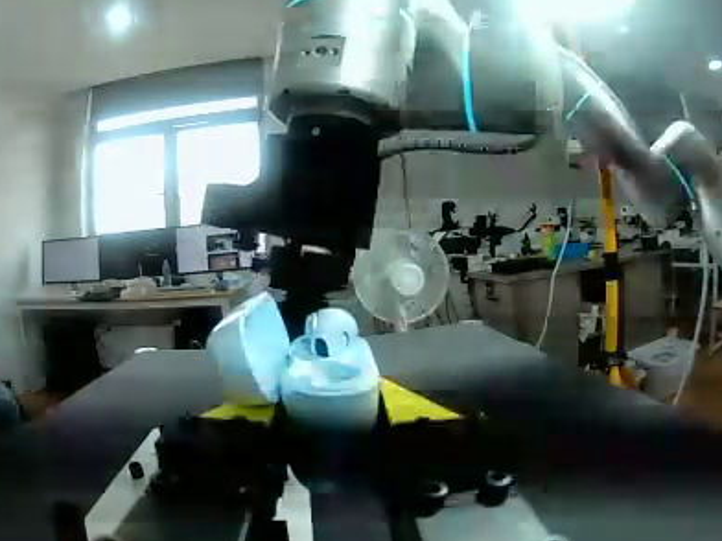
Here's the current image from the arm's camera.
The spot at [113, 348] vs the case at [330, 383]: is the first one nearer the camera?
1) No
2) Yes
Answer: 1
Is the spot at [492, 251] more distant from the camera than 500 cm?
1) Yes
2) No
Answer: 2
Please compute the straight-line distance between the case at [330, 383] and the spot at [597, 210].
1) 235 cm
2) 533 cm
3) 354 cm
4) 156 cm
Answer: 3
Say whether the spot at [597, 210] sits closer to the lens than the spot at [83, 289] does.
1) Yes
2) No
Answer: 2
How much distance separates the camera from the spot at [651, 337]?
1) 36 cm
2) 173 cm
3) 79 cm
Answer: 2
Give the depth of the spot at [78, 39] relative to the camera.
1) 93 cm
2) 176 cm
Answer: 2
